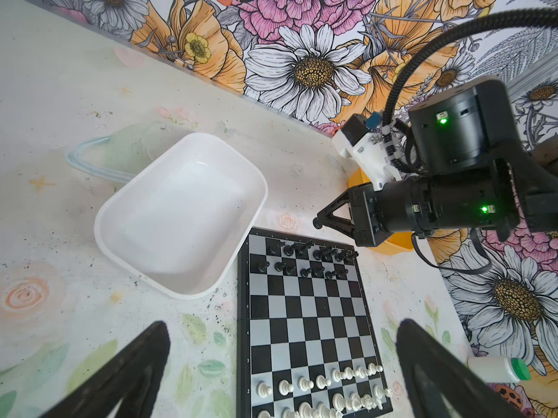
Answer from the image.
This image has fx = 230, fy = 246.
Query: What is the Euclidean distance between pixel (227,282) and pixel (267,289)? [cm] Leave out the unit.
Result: 6.6
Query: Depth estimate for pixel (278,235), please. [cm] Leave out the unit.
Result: 45.3
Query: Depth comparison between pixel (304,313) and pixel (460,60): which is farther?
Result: pixel (460,60)
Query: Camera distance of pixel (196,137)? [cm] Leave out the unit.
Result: 39.8
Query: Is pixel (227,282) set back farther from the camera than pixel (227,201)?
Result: nope
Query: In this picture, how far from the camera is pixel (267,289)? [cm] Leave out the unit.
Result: 39.1
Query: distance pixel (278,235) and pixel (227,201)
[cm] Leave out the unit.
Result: 11.2
